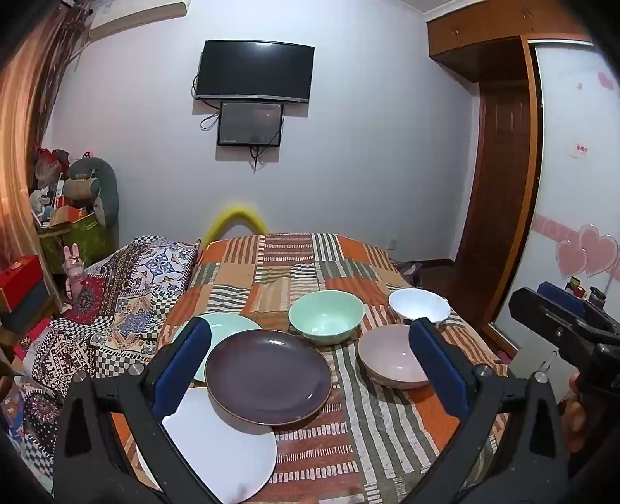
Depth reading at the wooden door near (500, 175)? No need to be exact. 1541 mm
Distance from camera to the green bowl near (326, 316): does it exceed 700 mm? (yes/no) No
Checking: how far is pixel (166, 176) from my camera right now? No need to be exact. 1300 mm
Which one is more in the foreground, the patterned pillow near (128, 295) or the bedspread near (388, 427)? The bedspread
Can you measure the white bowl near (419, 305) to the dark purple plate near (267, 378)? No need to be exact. 380 mm
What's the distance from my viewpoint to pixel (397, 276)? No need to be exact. 814 mm
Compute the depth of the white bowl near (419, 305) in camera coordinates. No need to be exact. 512 mm
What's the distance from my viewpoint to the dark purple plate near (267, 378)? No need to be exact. 324 mm
